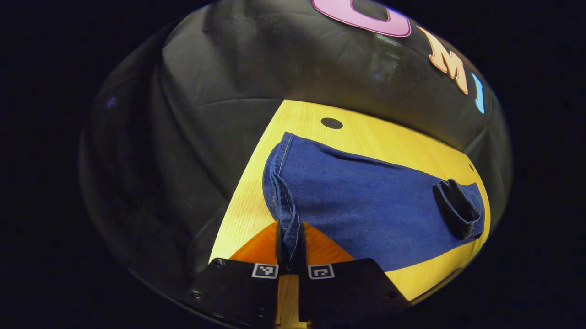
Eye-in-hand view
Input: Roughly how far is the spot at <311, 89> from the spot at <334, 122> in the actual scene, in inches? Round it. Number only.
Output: 6
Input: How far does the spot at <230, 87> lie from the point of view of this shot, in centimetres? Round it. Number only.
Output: 37
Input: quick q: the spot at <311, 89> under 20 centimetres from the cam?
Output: Nope.
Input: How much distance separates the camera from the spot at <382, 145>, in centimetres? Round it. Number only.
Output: 30
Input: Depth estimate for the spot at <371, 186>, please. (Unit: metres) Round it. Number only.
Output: 0.19
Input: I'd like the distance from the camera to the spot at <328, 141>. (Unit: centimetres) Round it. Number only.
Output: 28
